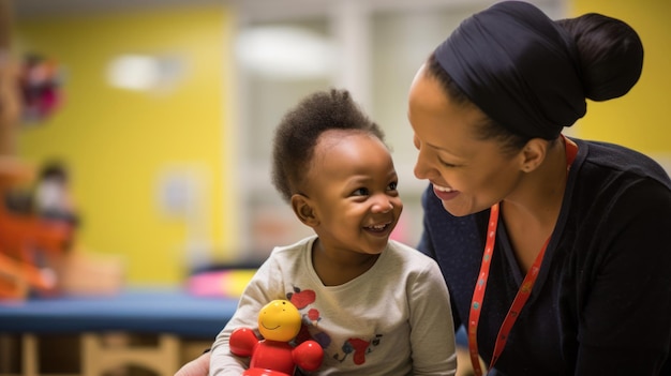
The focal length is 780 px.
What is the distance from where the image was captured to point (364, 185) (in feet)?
3.74

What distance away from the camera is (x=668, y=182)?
1084 millimetres

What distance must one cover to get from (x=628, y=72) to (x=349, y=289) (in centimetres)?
49

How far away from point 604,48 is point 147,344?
1677 millimetres

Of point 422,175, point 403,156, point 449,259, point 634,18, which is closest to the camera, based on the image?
point 422,175

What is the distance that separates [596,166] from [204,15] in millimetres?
4488

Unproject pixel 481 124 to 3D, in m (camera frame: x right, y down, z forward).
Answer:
(0.19, -0.08, 1.02)

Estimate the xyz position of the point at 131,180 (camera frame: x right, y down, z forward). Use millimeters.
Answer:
(-1400, -51, 5352)

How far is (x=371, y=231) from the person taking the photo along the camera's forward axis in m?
1.13

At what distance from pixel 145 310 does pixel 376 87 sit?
3.25m

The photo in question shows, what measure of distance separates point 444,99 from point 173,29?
458cm

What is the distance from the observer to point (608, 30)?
1022mm

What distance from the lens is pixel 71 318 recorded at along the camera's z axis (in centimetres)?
217

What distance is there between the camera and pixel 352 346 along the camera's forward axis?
1.14 metres

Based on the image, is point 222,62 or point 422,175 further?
point 222,62

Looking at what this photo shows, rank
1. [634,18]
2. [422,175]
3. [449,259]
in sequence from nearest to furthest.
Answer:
[422,175], [449,259], [634,18]

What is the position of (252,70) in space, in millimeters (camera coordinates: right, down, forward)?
(-573, -813, 5387)

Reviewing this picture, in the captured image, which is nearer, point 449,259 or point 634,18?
point 449,259

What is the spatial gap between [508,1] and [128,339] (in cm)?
166

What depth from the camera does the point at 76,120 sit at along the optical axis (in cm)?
550

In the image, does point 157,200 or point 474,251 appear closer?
point 474,251

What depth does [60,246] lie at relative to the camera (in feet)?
9.66

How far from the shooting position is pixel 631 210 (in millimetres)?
1040
